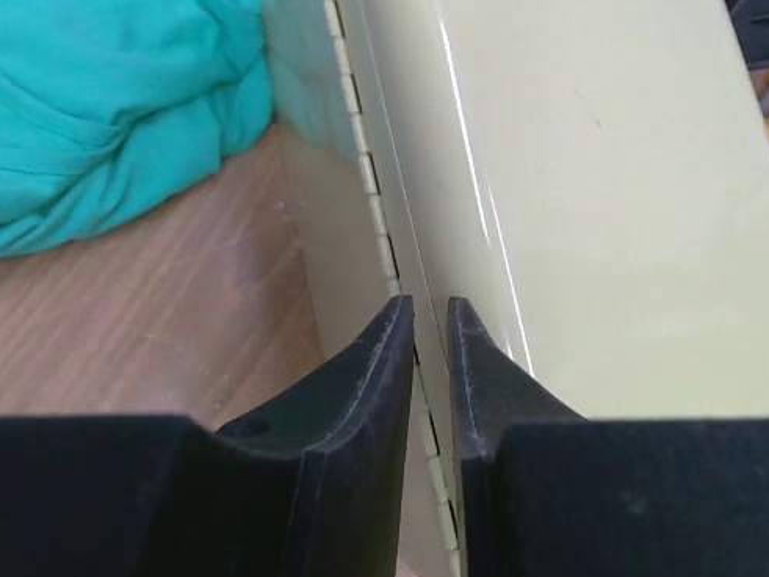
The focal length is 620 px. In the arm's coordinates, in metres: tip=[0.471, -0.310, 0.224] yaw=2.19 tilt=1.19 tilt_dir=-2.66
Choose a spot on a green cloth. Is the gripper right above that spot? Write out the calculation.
Green cloth: pixel (110, 76)
Spot straight below the gripper: (413, 316)
Offset right in the picture ≈ -0.110 m
Offset up in the picture ≈ 0.124 m
Picture right, in the arm's axes = (cos(yaw), sin(yaw)) = (cos(2.19), sin(2.19)) = (-0.580, 0.814)
Picture up, in the arm's axes = (-sin(yaw), cos(yaw)) = (-0.814, -0.580)
Move = offset right × picture right + offset up × picture up = -0.110 × (-0.580, 0.814) + 0.124 × (-0.814, -0.580) = (-0.037, -0.161) m
Goal = tip + move = (0.471, -0.310) + (-0.037, -0.161) = (0.434, -0.471) m
Distance to move = √((-0.037)² + (-0.161)²) = 0.165 m
Lined up (within 0.02 m)? 0.165 ≥ 0.02, so no
